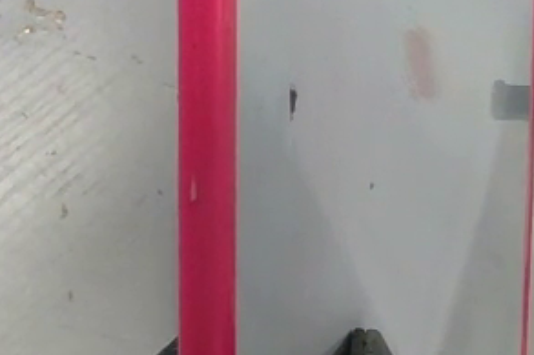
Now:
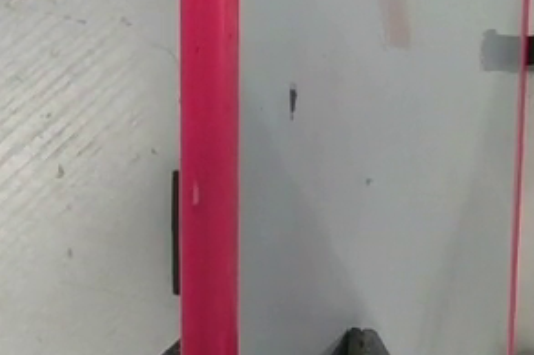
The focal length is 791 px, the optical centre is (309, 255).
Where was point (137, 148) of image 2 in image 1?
[144, 189]
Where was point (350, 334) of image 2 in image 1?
on the gripper
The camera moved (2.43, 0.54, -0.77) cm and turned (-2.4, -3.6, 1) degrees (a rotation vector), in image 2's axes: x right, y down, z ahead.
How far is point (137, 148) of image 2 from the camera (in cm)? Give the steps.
Match in image 1: (144, 189)
Lens distortion: small
Corrected for the turn = (144, 189) rotated by (2.4, 3.6, -1) degrees = (193, 159)
Shift in x = 193 - 137 = 56 px
Pixels from centre = 193 - 309 = -116 px
Depth = (focal length · move right - pixels from centre · move ahead) / shift = (791 · 2.43 - (-116) · (-0.77)) / 56 = (1922.13 - 89.32) / 56 = 1832.81 / 56 = 32.7 cm
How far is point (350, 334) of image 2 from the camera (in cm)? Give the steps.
Match in image 1: it moves with the camera, so can't triangulate
Estimated depth ≈ 13.9 cm
